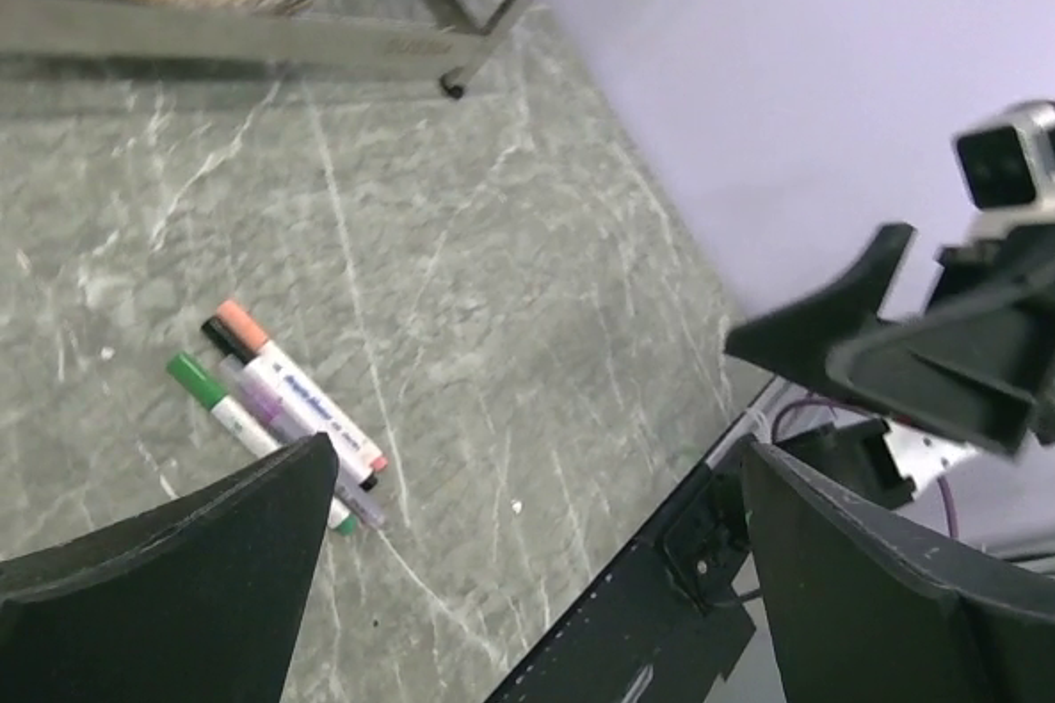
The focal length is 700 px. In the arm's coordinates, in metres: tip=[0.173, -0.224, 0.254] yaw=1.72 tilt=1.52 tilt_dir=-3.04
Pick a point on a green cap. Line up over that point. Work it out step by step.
Green cap: at (184, 367)
Where the gripper would land: (192, 654)
Gap right in the image ≈ -0.046 m
Gap up in the image ≈ 0.127 m
Image right, in the arm's axes = (cos(yaw), sin(yaw)) = (cos(1.72), sin(1.72)) = (-0.149, 0.989)
Image up, in the arm's axes = (-sin(yaw), cos(yaw)) = (-0.989, -0.149)
Move = gap right * image right + gap up * image up = -0.046 * (-0.149, 0.989) + 0.127 * (-0.989, -0.149) = (-0.119, -0.064) m
New position = tip + move = (0.173, -0.224) + (-0.119, -0.064) = (0.054, -0.288) m
Length of the move = sqrt((-0.119)^2 + (-0.064)^2) = 0.135 m
Lined up before the move (within 0.02 m)? 0.135 >= 0.02, so no
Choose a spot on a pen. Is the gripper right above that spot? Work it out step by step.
Pen: at (239, 323)
Where the gripper would land: (192, 654)
Gap right in the image ≈ -0.030 m (measured in the arm's xy plane; from this camera angle, the point appears right of the landing spot)
Gap up in the image ≈ 0.160 m
Image right, in the arm's axes = (cos(yaw), sin(yaw)) = (cos(1.72), sin(1.72)) = (-0.149, 0.989)
Image up, in the arm's axes = (-sin(yaw), cos(yaw)) = (-0.989, -0.149)
Move = gap right * image right + gap up * image up = -0.030 * (-0.149, 0.989) + 0.160 * (-0.989, -0.149) = (-0.154, -0.054) m
New position = tip + move = (0.173, -0.224) + (-0.154, -0.054) = (0.019, -0.278) m
Length of the move = sqrt((-0.154)^2 + (-0.054)^2) = 0.163 m
Lined up (within 0.02 m)? 0.163 >= 0.02, so no
